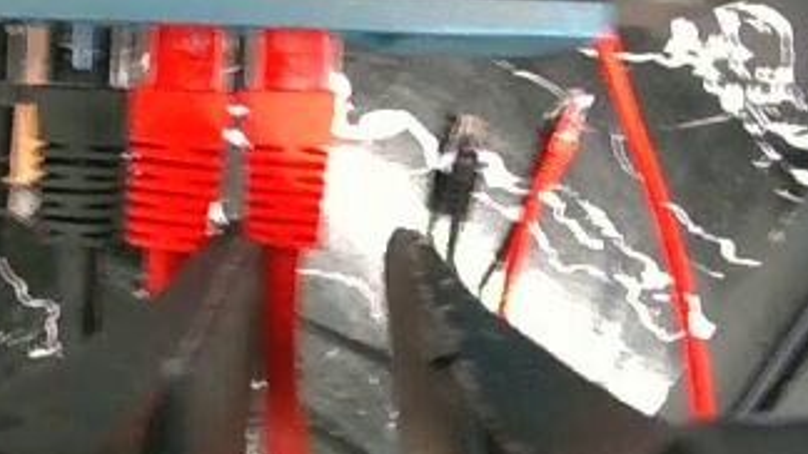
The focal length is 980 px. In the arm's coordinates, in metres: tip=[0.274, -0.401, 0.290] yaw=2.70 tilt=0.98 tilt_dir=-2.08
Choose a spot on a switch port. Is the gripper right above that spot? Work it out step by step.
Switch port: pixel (288, 6)
Going straight down, the gripper lands at: (320, 247)
Gap right in the picture ≈ -0.006 m
Gap up in the picture ≈ 0.030 m
Picture right, in the arm's axes = (cos(yaw), sin(yaw)) = (cos(2.70), sin(2.70)) = (-0.904, 0.427)
Picture up, in the arm's axes = (-sin(yaw), cos(yaw)) = (-0.427, -0.904)
Move = gap right · picture right + gap up · picture up = -0.006 · (-0.904, 0.427) + 0.030 · (-0.427, -0.904) = (-0.007, -0.030) m
Goal = tip + move = (0.274, -0.401) + (-0.007, -0.030) = (0.267, -0.431) m
Length of the move = √((-0.007)² + (-0.030)²) = 0.031 m
Lined up (within 0.02 m)? 0.031 ≥ 0.02, so no
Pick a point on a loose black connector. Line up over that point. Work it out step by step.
Loose black connector: pixel (460, 160)
Going straight down, the gripper lands at: (320, 247)
Gap right in the picture ≈ 0.084 m
Gap up in the picture ≈ 0.032 m
Picture right, in the arm's axes = (cos(yaw), sin(yaw)) = (cos(2.70), sin(2.70)) = (-0.904, 0.427)
Picture up, in the arm's axes = (-sin(yaw), cos(yaw)) = (-0.427, -0.904)
Move = gap right · picture right + gap up · picture up = 0.084 · (-0.904, 0.427) + 0.032 · (-0.427, -0.904) = (-0.090, 0.007) m
Goal = tip + move = (0.274, -0.401) + (-0.090, 0.007) = (0.184, -0.394) m
Length of the move = √((-0.090)² + 0.007²) = 0.090 m
Lined up before the move (within 0.02 m)? 0.090 ≥ 0.02, so no
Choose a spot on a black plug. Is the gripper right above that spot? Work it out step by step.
Black plug: pixel (78, 185)
Going straight down, the gripper lands at: (320, 247)
Gap right in the picture ≈ -0.035 m
Gap up in the picture ≈ 0.009 m
Picture right, in the arm's axes = (cos(yaw), sin(yaw)) = (cos(2.70), sin(2.70)) = (-0.904, 0.427)
Picture up, in the arm's axes = (-sin(yaw), cos(yaw)) = (-0.427, -0.904)
Move = gap right · picture right + gap up · picture up = -0.035 · (-0.904, 0.427) + 0.009 · (-0.427, -0.904) = (0.028, -0.023) m
Goal = tip + move = (0.274, -0.401) + (0.028, -0.023) = (0.302, -0.424) m
Length of the move = √(0.028² + (-0.023)²) = 0.036 m
Lined up (within 0.02 m)? 0.036 ≥ 0.02, so no
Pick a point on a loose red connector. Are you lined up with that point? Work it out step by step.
Loose red connector: pixel (559, 130)
Going straight down, the gripper lands at: (320, 247)
Gap right in the picture ≈ 0.129 m
Gap up in the picture ≈ 0.046 m
Picture right, in the arm's axes = (cos(yaw), sin(yaw)) = (cos(2.70), sin(2.70)) = (-0.904, 0.427)
Picture up, in the arm's axes = (-sin(yaw), cos(yaw)) = (-0.427, -0.904)
Move = gap right · picture right + gap up · picture up = 0.129 · (-0.904, 0.427) + 0.046 · (-0.427, -0.904) = (-0.136, 0.013) m
Goal = tip + move = (0.274, -0.401) + (-0.136, 0.013) = (0.138, -0.388) m
Length of the move = √((-0.136)² + 0.013²) = 0.137 m
Lined up (within 0.02 m)? 0.137 ≥ 0.02, so no
